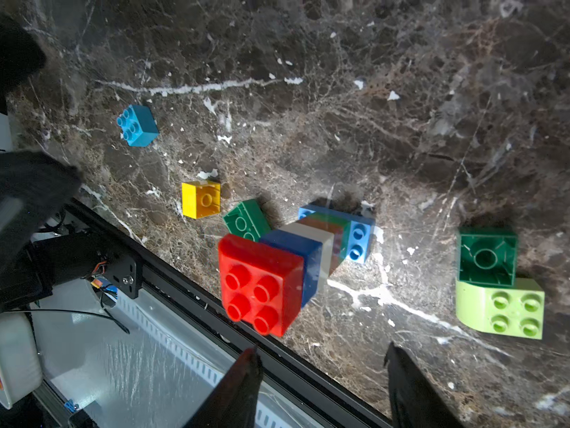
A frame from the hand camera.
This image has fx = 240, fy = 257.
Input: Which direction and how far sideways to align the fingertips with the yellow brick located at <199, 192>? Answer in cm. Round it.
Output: Left 13 cm
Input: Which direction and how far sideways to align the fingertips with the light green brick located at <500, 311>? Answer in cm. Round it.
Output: Right 12 cm
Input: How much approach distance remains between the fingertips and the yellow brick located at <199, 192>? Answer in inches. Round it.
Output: 7 in
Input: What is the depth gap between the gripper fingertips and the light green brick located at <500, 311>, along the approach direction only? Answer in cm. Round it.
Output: 6 cm
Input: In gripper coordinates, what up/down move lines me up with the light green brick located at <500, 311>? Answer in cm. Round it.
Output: Down 4 cm
